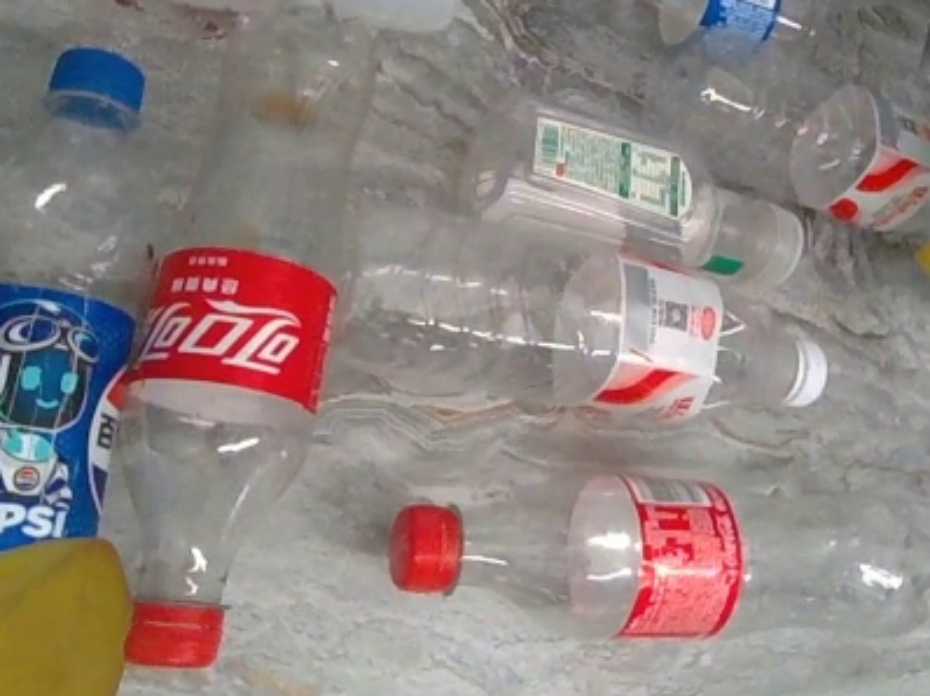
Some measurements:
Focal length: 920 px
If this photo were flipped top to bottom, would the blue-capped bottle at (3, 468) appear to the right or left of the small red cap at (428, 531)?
Left.
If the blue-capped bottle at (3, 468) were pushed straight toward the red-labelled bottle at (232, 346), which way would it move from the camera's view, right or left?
Right.
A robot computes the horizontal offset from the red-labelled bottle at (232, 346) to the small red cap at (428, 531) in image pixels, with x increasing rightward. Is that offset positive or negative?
Positive.
